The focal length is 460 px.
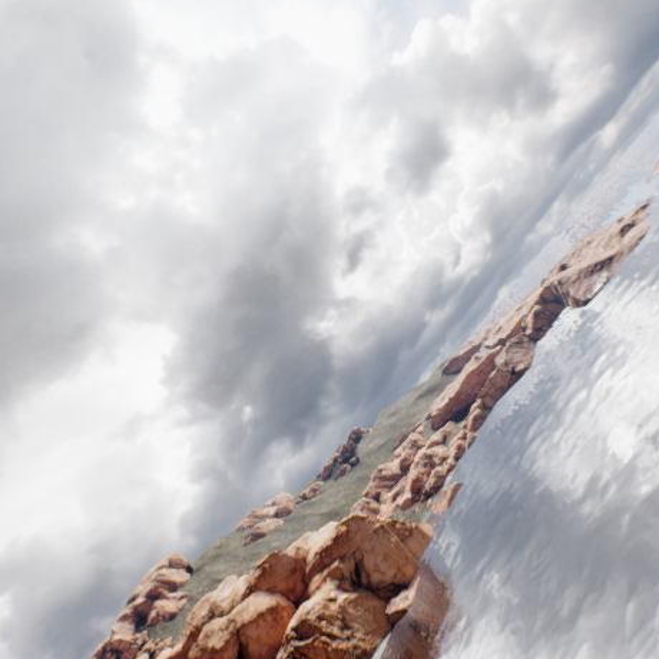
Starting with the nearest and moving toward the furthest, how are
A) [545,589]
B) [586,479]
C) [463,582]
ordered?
[545,589] < [586,479] < [463,582]

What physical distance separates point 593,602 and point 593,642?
14.5 feet

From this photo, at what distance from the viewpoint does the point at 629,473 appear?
55.9m

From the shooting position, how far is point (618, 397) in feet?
240

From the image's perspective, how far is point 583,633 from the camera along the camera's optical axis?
1768 inches

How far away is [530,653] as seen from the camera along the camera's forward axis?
165ft

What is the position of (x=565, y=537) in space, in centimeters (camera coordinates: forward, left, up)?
(5938, -3085, -2697)

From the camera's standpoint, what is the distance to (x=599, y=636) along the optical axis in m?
42.8

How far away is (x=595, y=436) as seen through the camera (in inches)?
2800

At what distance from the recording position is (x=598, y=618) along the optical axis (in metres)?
44.6

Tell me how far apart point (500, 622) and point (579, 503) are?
18549mm

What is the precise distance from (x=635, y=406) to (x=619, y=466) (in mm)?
11999

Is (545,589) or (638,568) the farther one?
(545,589)

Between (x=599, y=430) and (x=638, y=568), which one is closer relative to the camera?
(x=638, y=568)

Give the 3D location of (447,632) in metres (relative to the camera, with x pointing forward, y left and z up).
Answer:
(71.36, -18.28, -45.98)

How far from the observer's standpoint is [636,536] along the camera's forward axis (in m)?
47.2

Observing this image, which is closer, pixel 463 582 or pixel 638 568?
pixel 638 568

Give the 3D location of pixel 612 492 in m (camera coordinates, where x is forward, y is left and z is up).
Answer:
(56.60, -35.65, -20.25)

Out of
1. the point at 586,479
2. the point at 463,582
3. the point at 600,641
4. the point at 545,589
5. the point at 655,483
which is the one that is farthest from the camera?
the point at 463,582

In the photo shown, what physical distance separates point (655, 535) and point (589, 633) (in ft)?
37.8

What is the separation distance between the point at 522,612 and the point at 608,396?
39.1 m

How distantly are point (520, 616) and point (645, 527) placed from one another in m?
19.7

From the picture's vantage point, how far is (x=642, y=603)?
1604 inches
